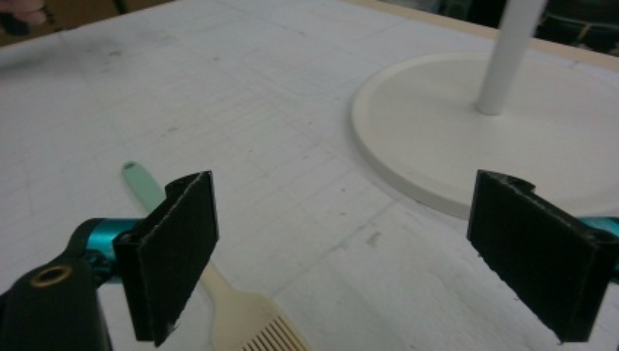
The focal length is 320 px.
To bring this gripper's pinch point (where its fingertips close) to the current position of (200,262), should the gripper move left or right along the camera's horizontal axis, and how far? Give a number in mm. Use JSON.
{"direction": "left", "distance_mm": 40}

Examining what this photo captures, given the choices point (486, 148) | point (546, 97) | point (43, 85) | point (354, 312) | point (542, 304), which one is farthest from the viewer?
point (43, 85)

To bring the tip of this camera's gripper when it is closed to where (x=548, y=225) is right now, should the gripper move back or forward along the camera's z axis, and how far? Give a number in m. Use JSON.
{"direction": "back", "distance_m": 0.043}

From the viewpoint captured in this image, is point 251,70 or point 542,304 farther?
point 251,70

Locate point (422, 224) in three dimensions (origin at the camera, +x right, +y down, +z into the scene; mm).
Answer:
(65, 28, 182)

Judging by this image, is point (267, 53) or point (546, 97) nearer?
point (546, 97)

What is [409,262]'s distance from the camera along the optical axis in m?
0.165

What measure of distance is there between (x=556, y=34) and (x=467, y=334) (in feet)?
3.662

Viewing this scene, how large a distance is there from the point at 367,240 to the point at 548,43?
0.327m

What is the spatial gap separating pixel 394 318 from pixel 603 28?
112.3cm

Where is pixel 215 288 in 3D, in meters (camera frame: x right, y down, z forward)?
(-0.048, 0.059, 0.164)

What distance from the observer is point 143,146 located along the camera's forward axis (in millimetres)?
263

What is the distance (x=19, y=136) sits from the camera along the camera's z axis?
0.960 feet

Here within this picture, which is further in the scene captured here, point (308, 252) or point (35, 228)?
point (35, 228)

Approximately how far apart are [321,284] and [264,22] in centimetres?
42.1

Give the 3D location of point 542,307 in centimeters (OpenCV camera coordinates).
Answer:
(5.4, 3.0, 7.2)

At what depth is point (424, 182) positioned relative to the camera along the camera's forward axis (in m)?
0.191

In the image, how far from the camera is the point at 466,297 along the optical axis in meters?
0.149

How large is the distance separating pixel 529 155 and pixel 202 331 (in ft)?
0.696

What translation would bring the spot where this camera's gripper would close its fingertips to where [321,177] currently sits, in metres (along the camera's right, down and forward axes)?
(0.000, -0.005, 0.105)

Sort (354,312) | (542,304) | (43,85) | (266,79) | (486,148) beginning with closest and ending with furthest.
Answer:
1. (542,304)
2. (354,312)
3. (486,148)
4. (266,79)
5. (43,85)

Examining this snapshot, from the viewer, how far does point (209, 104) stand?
0.304 meters

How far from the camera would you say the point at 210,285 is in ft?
0.543

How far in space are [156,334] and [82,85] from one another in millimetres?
398

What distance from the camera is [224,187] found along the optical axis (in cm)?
21.8

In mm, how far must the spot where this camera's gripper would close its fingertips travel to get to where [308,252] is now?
73

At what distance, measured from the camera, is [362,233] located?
0.181 m
